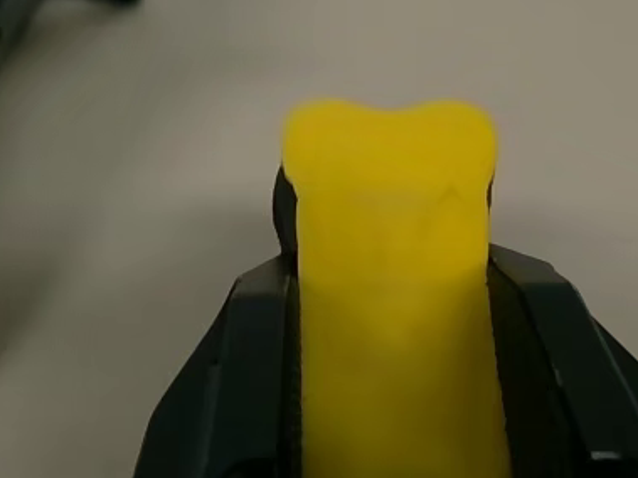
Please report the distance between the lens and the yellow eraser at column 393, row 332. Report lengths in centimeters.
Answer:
8.3 cm
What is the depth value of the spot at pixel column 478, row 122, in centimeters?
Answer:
9.7 cm
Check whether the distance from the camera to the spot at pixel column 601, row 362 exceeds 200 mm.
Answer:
no
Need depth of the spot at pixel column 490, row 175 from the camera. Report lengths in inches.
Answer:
3.7 in
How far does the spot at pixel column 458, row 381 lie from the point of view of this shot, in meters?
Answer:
0.081 m
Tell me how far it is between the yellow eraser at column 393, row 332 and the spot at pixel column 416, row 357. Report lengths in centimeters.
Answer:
0.4 cm
